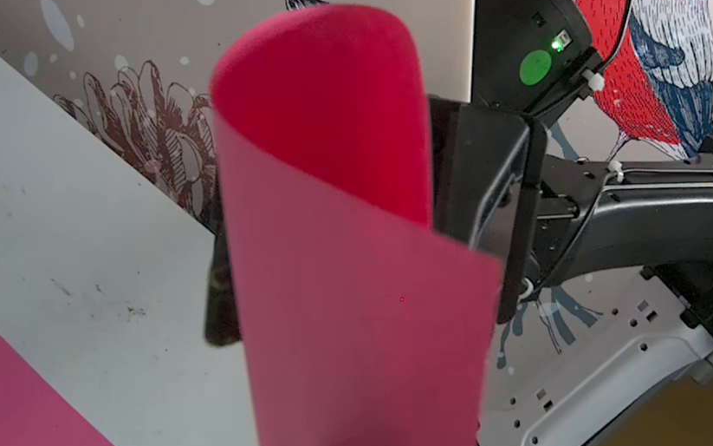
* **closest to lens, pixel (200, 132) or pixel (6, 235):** pixel (6, 235)
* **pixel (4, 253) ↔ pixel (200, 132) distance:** 31.4 cm
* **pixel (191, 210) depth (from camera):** 82.5 cm
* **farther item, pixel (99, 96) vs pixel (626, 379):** pixel (99, 96)
